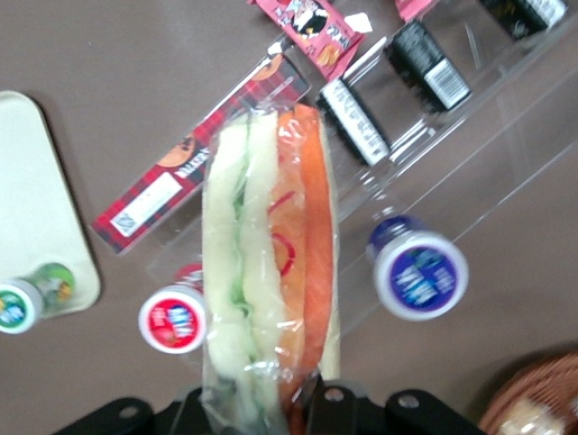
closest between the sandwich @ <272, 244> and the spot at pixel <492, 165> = the sandwich @ <272, 244>
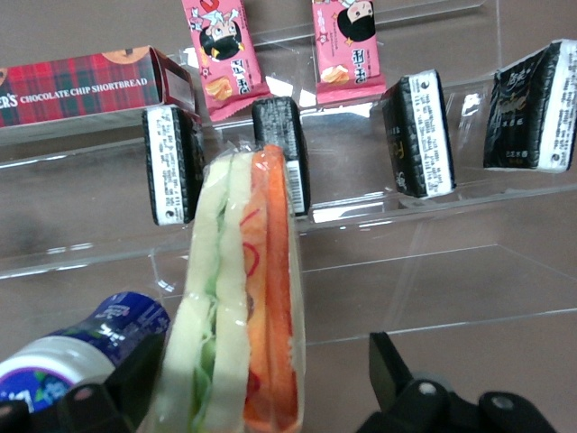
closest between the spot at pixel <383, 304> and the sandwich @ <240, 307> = the sandwich @ <240, 307>
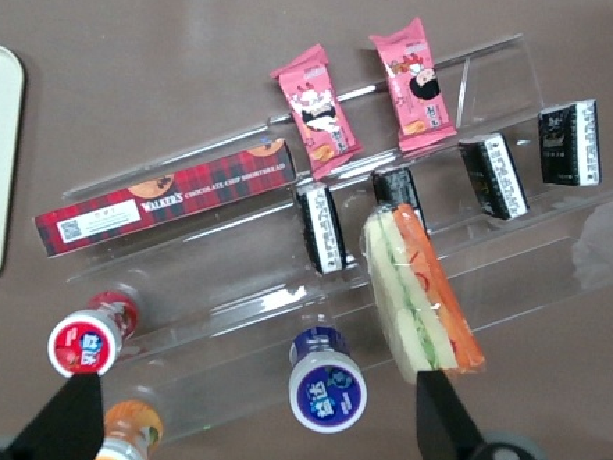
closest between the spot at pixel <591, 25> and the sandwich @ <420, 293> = the sandwich @ <420, 293>
